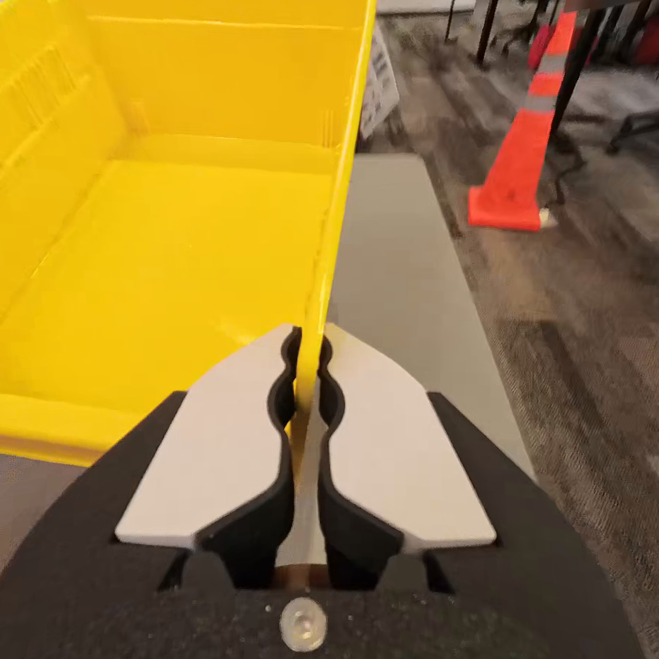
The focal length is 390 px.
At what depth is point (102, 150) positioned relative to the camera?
299 millimetres

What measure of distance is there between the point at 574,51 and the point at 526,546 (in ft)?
9.773

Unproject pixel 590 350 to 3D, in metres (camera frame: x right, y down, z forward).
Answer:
(0.817, 0.068, 1.265)

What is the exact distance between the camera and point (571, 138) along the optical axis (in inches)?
98.88

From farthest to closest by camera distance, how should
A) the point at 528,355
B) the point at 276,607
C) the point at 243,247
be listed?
the point at 528,355
the point at 243,247
the point at 276,607

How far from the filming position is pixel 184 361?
0.208 m

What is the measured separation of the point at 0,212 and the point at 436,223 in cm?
41.6

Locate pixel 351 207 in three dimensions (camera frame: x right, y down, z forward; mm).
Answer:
(27, -155, 510)

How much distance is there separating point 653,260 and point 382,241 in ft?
5.516

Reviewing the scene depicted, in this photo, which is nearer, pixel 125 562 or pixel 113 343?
pixel 125 562

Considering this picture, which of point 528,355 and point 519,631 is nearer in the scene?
point 519,631

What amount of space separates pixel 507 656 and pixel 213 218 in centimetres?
27.8

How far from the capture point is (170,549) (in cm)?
5.8

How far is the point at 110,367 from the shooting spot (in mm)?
205

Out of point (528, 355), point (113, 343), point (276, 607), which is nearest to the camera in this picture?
point (276, 607)

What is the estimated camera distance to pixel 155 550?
0.058 m

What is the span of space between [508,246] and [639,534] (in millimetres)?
1142

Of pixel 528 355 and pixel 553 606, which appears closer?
pixel 553 606

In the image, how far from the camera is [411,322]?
14.05 inches

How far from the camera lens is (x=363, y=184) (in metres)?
0.557

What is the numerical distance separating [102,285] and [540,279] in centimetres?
159.8

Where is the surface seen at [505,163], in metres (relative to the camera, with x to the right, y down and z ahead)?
(0.716, -0.677, 1.686)

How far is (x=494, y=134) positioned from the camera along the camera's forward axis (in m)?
2.591
